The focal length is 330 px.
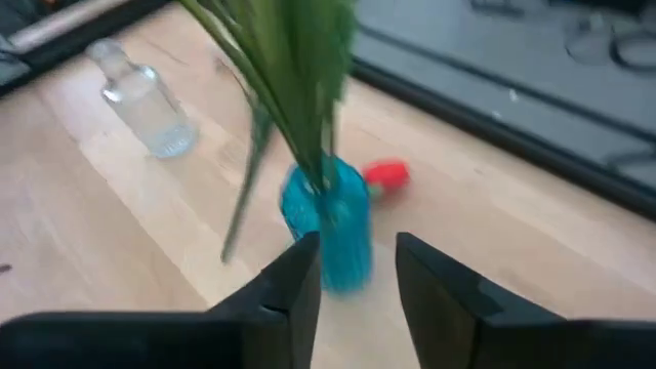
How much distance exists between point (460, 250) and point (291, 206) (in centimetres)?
16.8

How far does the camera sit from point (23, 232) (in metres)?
0.351

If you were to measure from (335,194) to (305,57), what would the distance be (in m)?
0.077

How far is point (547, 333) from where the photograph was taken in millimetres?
42

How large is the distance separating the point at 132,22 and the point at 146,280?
498mm

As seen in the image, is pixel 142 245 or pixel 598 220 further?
pixel 142 245

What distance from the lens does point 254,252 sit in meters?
0.305

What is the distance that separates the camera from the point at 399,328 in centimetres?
25.4

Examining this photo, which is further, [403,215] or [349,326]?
[403,215]

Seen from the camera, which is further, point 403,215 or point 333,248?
point 403,215

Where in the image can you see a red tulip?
(387, 175)

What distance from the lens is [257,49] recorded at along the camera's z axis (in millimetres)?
127

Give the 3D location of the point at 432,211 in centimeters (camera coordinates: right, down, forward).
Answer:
(9.5, 2.4, 30.6)

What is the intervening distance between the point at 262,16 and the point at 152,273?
0.273 metres

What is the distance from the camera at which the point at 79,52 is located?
54.2 cm

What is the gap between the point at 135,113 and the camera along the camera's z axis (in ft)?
1.105

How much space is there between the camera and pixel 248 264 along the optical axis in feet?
0.980

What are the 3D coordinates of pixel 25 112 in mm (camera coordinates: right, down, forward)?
(-440, -107, 473)
